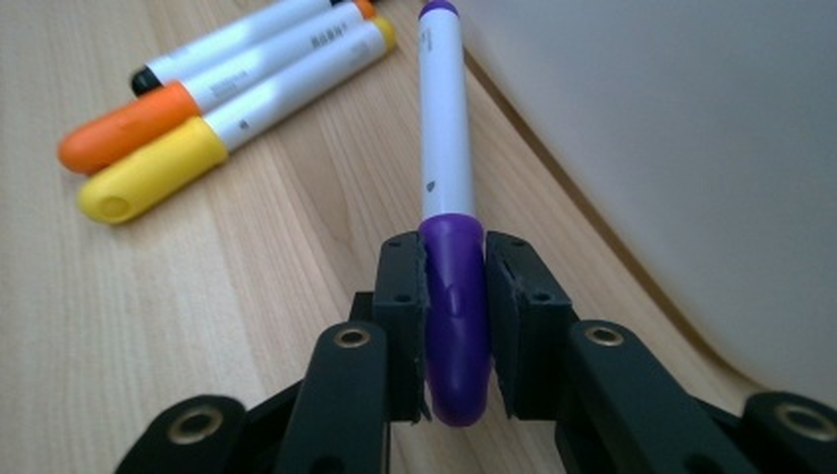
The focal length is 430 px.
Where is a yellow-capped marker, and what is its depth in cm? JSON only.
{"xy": [123, 192], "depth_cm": 13.5}
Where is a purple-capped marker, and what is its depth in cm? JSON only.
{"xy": [456, 350], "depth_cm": 8.8}
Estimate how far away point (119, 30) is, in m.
0.19
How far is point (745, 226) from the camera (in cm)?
10.3
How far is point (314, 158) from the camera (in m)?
0.16
